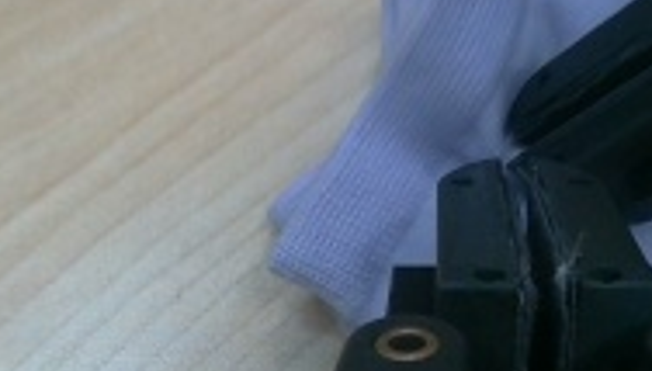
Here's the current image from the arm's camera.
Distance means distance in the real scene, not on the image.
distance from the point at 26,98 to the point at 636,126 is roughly 11.7 centimetres
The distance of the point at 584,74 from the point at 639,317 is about 4.1 centimetres.
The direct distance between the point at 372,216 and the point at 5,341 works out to 6.9 centimetres.
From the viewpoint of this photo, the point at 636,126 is 9.7 centimetres away.
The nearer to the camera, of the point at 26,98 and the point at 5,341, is the point at 5,341.
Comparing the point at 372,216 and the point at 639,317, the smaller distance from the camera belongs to the point at 639,317.
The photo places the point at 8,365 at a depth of 13.3 centimetres.
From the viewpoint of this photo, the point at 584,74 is 9.9 centimetres away.
